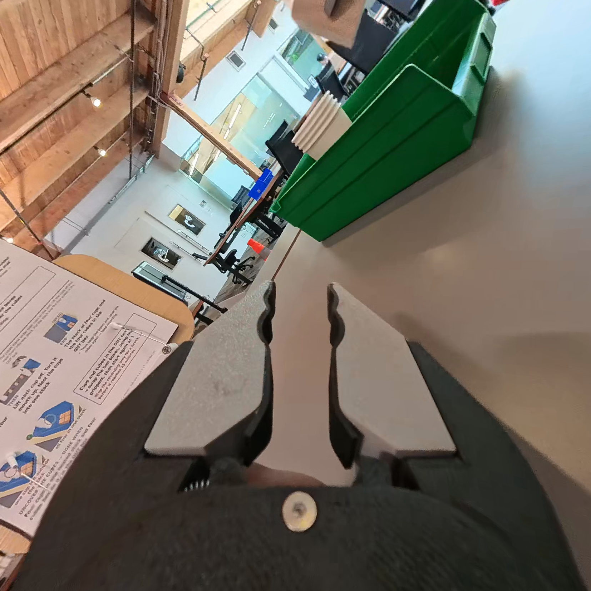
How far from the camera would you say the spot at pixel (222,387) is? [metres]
0.077 m.
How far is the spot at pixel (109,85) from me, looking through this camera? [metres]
4.879 m.
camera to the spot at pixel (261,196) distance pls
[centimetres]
284.5 cm.
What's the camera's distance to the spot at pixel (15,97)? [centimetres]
347.2 cm.
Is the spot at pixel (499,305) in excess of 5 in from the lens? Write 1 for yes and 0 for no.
1
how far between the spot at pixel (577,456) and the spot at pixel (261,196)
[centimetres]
295.1 cm.
